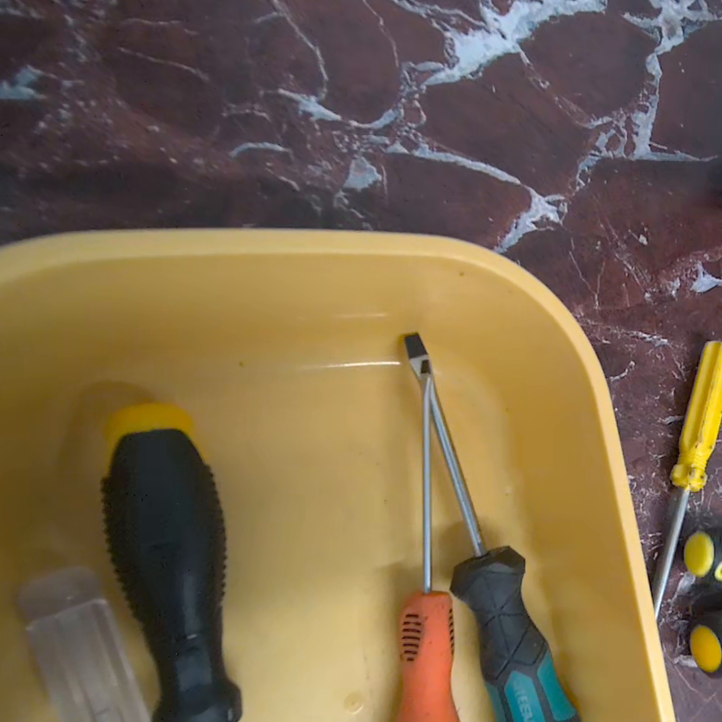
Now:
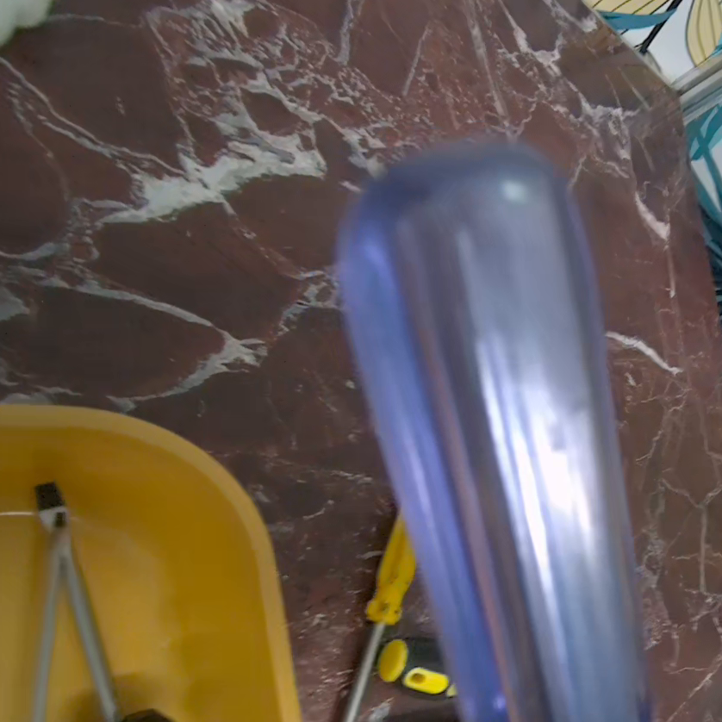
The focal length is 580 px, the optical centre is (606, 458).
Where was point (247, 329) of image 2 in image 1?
[549, 185]
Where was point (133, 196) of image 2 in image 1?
[446, 54]
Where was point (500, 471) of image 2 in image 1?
moved
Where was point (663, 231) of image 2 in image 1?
out of view
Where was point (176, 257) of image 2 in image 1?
[485, 114]
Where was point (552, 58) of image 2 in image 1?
out of view
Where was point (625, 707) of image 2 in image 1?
moved
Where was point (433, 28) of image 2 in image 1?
out of view
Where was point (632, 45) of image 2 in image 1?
out of view
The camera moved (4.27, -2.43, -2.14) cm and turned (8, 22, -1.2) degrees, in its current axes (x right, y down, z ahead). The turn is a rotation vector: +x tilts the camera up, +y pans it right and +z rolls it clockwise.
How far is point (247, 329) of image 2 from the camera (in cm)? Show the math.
Same point in image 1: (549, 185)
Lens distortion: small, but non-square pixels can throw off triangulation
Estimated depth ≈ 26.1 cm
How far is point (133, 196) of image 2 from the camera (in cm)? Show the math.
Same point in image 1: (446, 54)
Lens distortion: small, but non-square pixels can throw off triangulation
Estimated depth ≈ 23.4 cm
